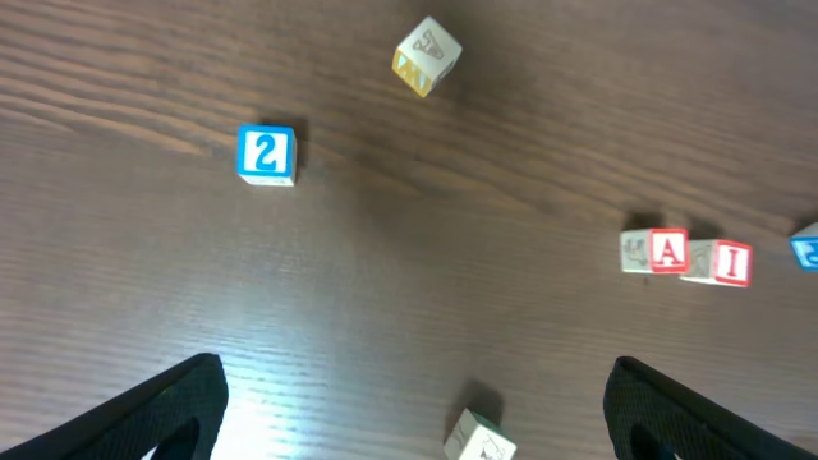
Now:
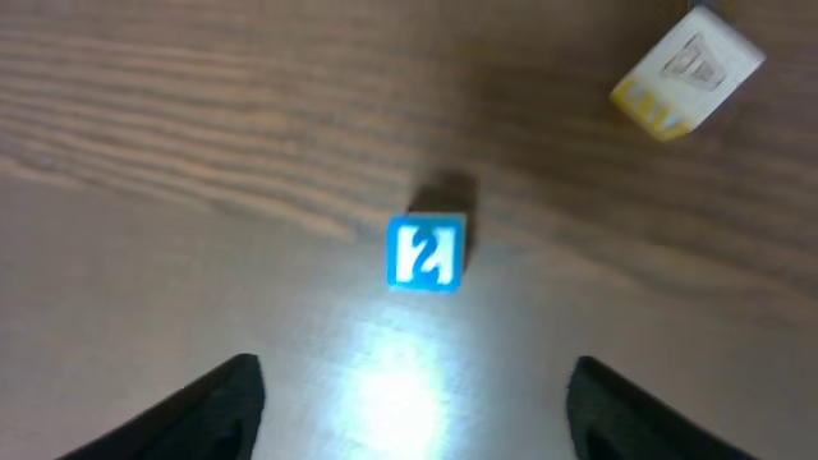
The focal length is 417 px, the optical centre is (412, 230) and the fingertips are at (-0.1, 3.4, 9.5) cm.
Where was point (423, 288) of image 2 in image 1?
[265, 174]
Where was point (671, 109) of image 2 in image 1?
[421, 71]
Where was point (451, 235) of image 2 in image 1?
[285, 140]
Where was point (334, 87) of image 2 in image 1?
[193, 43]
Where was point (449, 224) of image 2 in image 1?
[283, 132]
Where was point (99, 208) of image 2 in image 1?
out of view
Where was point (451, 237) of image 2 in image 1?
[285, 140]
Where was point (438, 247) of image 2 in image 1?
[275, 147]
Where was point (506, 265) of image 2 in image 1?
[327, 175]
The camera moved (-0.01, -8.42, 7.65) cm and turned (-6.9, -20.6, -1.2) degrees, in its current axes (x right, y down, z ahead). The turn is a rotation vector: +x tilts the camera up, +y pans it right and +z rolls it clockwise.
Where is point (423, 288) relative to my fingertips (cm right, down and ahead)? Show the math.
Same point in image 1: (265, 174)
Lens distortion: small
Corrected for the turn = (265, 174) rotated by (6.9, 20.6, 1.2) degrees = (421, 125)
Disparity in y = 125 − 288 = -163 px
Pixels from centre = 125 − 230 = -105 px
Depth = (focal length × move down − pixels from centre × move ahead) / disparity = (417 × (-8.42) − (-105) × 7.65) / (-163) = (-3511.14 − (-803.25)) / (-163) = -2707.89 / (-163) = 16.6 cm
Right of the camera = (x − centre x) × depth / focal length = (423 − 412) × 16.6 / 417 = 0.4 cm
Down from the camera = (y − centre y) × depth / focal length = (288 − 230) × 16.6 / 417 = 2.3 cm
From the fingertips = (right, down, depth) − fingertips = (0.4, 2.3, 16.6) − (-0.1, 3.4, 9.5) = (0.5, -1.1, 7.1) cm
If I closed now, would that point be between the fingertips? no
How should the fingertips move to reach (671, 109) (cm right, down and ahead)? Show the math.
Same point in image 1: (421, 71)
Lens distortion: small
Corrected for the turn = (421, 71) rotated by (6.9, 20.6, 1.2) degrees = (589, -4)
Disparity in y = -4 − 109 = -113 px
Pixels from centre = -4 − 230 = -234 px
Depth = (focal length × move down − pixels from centre × move ahead) / disparity = (417 × (-8.42) − (-234) × 7.65) / (-113) = (-3511.14 − (-1790.1)) / (-113) = -1721.04 / (-113) = 15.2 cm
Right of the camera ≈ 9.6 cm
Down from the camera ≈ -4.5 cm
From the fingertips = (right, down, depth) − fingertips = (9.6, -4.5, 15.2) − (-0.1, 3.4, 9.5) = (9.7, -7.9, 5.7) cm
If I closed now, would that point be between the fingertips? no
